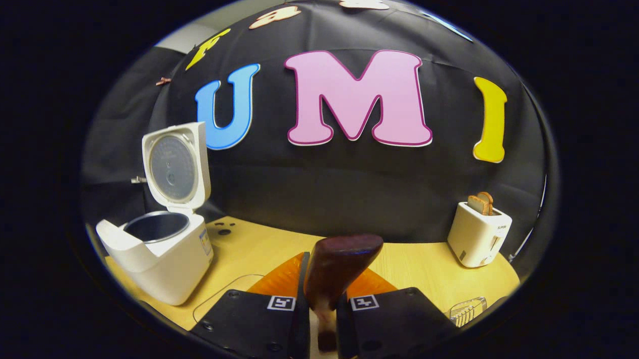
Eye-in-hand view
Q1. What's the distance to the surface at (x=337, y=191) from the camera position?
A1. 44.4cm

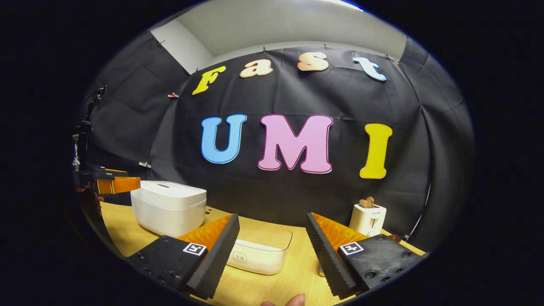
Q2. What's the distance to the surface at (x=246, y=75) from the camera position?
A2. 76.2cm

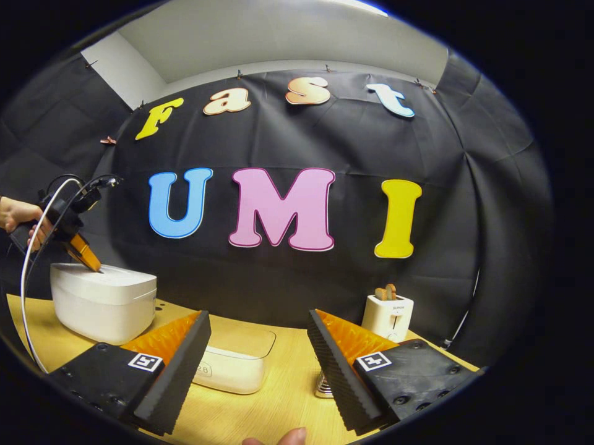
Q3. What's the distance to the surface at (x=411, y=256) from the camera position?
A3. 63.3cm

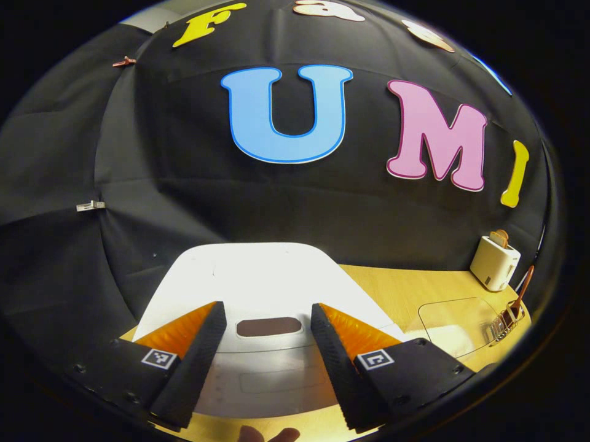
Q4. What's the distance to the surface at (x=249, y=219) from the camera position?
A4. 59.0cm

